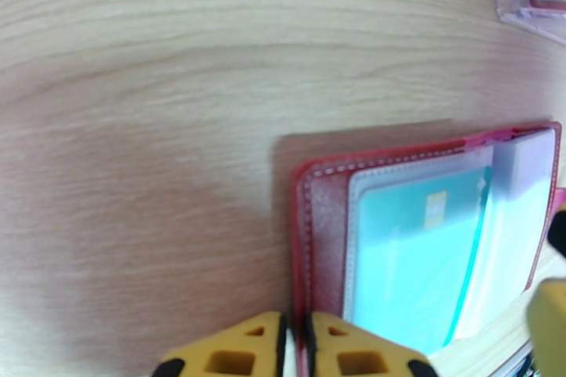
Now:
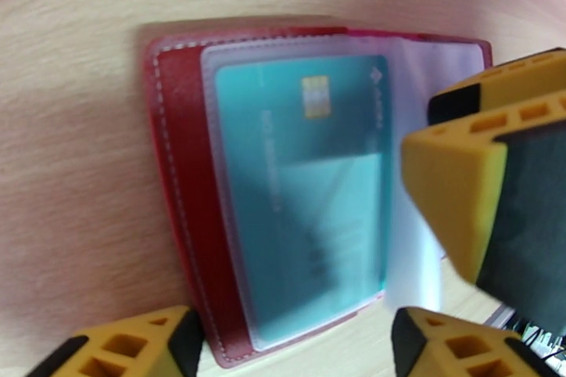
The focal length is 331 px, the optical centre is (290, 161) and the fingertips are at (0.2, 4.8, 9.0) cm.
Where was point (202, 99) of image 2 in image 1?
[346, 221]
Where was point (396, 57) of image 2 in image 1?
[496, 162]
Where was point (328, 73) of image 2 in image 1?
[447, 187]
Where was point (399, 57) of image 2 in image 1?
[498, 161]
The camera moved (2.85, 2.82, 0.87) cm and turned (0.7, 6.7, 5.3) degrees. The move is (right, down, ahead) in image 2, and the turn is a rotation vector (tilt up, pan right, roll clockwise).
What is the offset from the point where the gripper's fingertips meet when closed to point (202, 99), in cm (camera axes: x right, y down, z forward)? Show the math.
Match in image 1: (346, 221)
Lens distortion: small
With the camera's turn undone = (346, 221) rotated by (-0.7, -6.7, -5.3) degrees = (312, 221)
Shift in y = 221 - 99 = 122 px
Pixels from centre = 221 - 161 = 60 px
Depth = (focal length * move down - pixels from centre * move ahead) / shift = (331 * 2.82 - 60 * 0.87) / 122 = (933.42 - 52.2) / 122 = 881.22 / 122 = 7.2 cm
Right of the camera = (x - centre x) * depth / focal length = (202 - 290) * 7.2 / 331 = -1.9 cm
Down from the camera = (y - centre y) * depth / focal length = (99 - 161) * 7.2 / 331 = -1.3 cm
Offset = (right, down, depth) - fingertips = (-1.9, -1.3, 7.2) - (0.2, 4.8, 9.0) = (-2.1, -6.1, -1.8) cm
Between the fingers? no
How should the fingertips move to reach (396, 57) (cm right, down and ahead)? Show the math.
Match in image 1: (496, 162)
Lens distortion: small
With the camera's turn undone = (496, 162) rotated by (-0.7, -6.7, -5.3) degrees = (445, 150)
Shift in y = 150 - 57 = 93 px
Pixels from centre = 150 - 161 = -11 px
Depth = (focal length * move down - pixels from centre * move ahead) / shift = (331 * 2.82 - (-11) * 0.87) / 93 = (933.42 - (-9.57)) / 93 = 942.99 / 93 = 10.1 cm
Right of the camera ≈ 3.5 cm
Down from the camera ≈ -3.4 cm
Offset = (right, down, depth) - fingertips = (3.5, -3.4, 10.1) - (0.2, 4.8, 9.0) = (3.3, -8.2, 1.1) cm
Between the fingers? no
